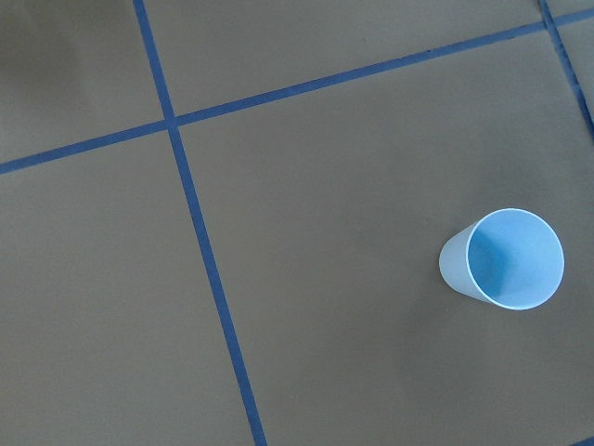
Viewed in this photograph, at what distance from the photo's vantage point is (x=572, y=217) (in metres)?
0.419

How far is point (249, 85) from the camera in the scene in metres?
0.419

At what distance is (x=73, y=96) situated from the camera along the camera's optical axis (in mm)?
409

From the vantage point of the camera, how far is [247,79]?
420mm

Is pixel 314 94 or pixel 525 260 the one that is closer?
pixel 525 260

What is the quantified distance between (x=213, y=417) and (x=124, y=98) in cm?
30.5

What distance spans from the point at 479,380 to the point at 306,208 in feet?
0.732

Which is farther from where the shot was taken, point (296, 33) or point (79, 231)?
point (296, 33)

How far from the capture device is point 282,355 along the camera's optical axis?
388 mm

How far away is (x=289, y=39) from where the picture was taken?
0.428 metres

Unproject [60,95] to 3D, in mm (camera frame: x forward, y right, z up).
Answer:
(408, -224, 123)

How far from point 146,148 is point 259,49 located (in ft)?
0.479

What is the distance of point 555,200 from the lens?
42.1 centimetres

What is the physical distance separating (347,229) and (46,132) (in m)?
0.296

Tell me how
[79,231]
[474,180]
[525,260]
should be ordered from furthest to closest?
[474,180] > [79,231] > [525,260]

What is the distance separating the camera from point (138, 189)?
40.1cm

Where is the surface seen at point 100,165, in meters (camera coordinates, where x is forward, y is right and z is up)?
(0.402, -0.183, 0.055)

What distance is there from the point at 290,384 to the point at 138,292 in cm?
15.9

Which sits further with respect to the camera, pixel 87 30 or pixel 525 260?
pixel 87 30

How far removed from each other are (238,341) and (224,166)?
16.2 centimetres

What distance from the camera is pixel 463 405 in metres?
0.390

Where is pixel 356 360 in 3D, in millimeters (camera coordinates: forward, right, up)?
(391, 54, -122)

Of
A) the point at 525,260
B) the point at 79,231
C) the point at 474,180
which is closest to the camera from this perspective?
the point at 525,260
